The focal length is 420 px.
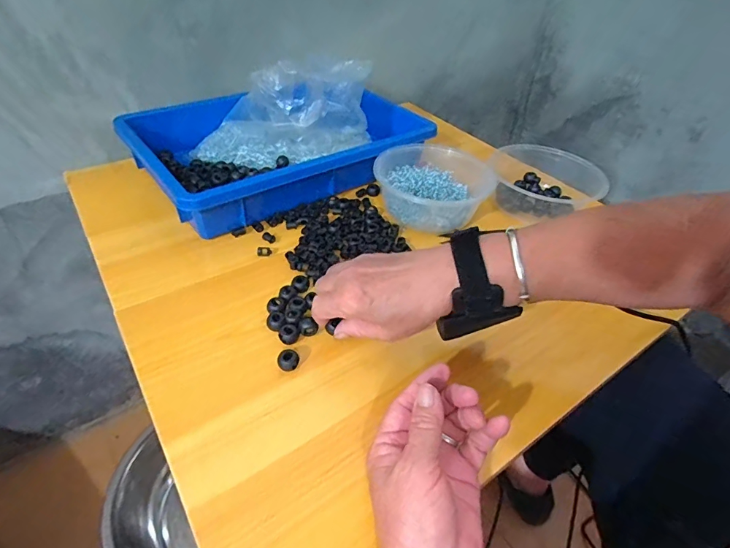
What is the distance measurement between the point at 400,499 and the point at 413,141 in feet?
1.481

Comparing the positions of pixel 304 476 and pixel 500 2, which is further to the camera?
pixel 500 2

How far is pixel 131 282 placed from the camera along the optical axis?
0.418 m

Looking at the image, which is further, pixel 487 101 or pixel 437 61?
pixel 487 101

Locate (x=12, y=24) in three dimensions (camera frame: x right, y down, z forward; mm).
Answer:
(-379, -268, 454)

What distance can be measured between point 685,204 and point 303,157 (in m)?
0.433

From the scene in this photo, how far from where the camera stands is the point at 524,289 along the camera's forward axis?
29.9 cm

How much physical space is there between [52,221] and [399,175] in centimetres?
48.3

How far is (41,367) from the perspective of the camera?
700mm

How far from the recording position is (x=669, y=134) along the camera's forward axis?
0.859 metres

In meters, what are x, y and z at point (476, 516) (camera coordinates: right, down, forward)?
(0.068, 0.147, 0.257)

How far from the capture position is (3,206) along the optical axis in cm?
54.2

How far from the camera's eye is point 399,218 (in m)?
0.504

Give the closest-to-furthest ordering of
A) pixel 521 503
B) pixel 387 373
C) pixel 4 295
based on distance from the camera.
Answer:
pixel 387 373 → pixel 4 295 → pixel 521 503

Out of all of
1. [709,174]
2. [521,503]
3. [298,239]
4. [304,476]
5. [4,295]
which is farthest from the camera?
[709,174]

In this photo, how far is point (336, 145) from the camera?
599 mm

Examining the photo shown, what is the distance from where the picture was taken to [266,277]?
0.435 meters

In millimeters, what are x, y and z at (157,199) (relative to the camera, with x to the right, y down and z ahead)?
(-248, -88, 504)

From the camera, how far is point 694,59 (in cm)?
80.3

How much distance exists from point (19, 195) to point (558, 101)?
1.071 m

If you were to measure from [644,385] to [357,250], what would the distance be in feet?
1.122

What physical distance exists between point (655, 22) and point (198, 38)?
0.822m

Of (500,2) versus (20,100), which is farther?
(500,2)
